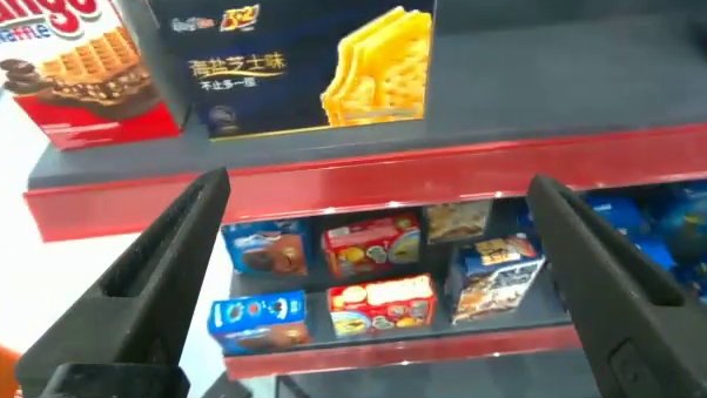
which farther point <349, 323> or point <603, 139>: point <349, 323>
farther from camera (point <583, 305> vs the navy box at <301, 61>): the navy box at <301, 61>
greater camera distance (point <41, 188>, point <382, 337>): point <382, 337>
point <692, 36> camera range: 34 cm
